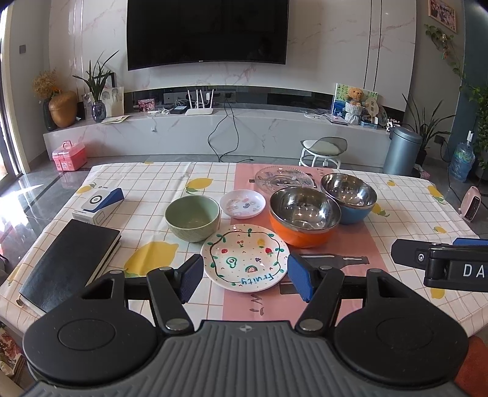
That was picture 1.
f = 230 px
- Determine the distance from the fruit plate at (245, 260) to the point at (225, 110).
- 1.43 metres
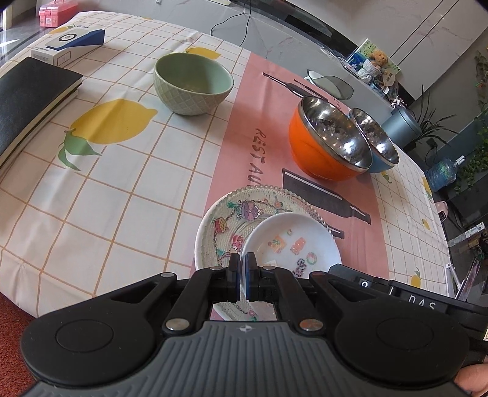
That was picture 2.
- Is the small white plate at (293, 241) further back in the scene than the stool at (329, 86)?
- nope
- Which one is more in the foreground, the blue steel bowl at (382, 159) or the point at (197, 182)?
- the point at (197, 182)
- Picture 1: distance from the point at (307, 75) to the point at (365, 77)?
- 0.50 metres
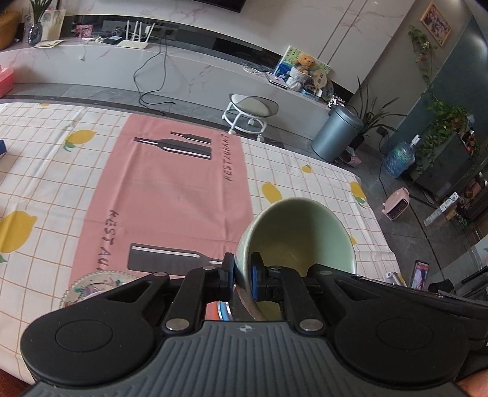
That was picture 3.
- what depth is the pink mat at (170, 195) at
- 0.38 metres
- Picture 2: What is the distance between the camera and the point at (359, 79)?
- 1.26 metres
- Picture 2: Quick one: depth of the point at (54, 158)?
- 0.16 metres
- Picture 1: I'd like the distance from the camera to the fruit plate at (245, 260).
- 0.36 metres
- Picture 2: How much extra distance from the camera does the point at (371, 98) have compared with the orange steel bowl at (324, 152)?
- 1.08 metres
